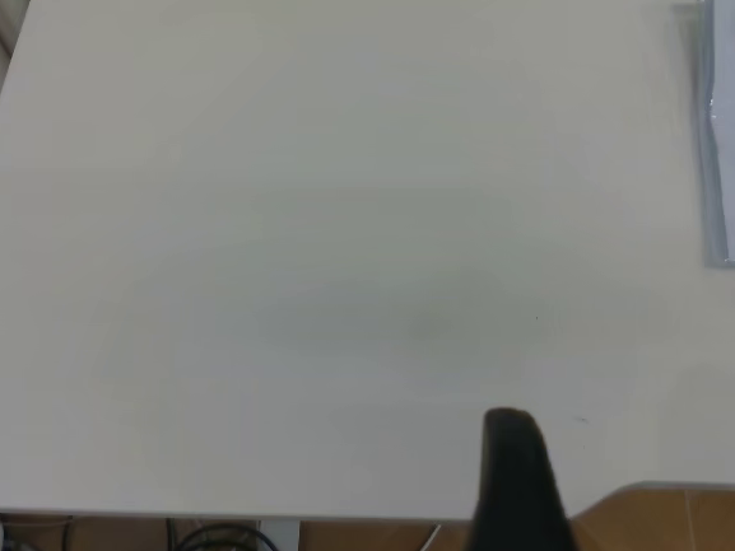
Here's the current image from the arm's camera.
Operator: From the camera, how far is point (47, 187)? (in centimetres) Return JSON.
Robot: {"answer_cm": 54.3}
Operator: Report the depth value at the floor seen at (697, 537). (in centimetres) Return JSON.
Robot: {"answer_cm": 118.8}
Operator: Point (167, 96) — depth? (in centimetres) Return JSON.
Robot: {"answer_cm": 57.7}
